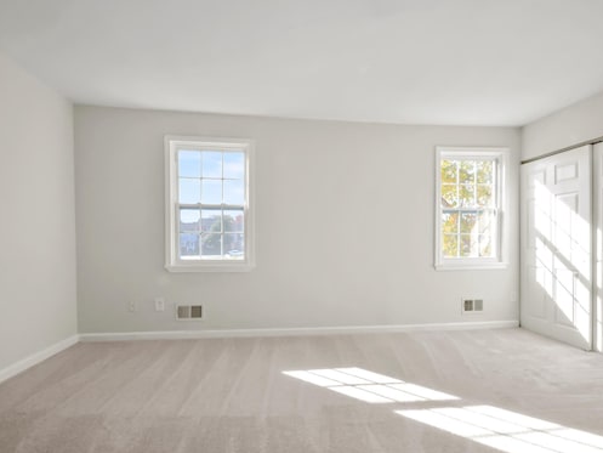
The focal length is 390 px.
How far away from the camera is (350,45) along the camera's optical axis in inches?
118

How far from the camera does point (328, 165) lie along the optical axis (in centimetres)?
491

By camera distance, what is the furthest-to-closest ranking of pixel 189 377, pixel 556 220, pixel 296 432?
pixel 556 220 → pixel 189 377 → pixel 296 432

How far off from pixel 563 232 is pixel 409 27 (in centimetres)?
312

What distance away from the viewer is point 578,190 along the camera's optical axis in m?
4.07

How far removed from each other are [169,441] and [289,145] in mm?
3472

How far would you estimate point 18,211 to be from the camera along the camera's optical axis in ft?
12.0

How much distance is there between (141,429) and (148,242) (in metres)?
2.58

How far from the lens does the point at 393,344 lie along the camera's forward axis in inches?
171

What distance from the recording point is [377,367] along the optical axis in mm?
3604

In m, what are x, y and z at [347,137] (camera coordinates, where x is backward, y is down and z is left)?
(-4.93, -1.13, -0.60)

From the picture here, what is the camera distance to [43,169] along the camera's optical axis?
13.2 feet

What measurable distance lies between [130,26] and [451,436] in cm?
346

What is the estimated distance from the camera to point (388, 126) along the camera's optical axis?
4981 mm

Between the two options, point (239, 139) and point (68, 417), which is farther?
point (239, 139)

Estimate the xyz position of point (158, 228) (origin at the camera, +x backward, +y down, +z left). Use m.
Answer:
(-4.71, 0.03, 1.68)

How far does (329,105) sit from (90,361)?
3593mm

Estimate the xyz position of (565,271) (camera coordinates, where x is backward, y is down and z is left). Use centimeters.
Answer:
(-424, 51, -303)

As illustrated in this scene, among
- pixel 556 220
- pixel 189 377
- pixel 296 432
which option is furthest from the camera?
pixel 556 220

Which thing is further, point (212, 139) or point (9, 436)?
point (212, 139)

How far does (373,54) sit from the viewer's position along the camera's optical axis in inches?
123

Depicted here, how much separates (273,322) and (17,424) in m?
2.65
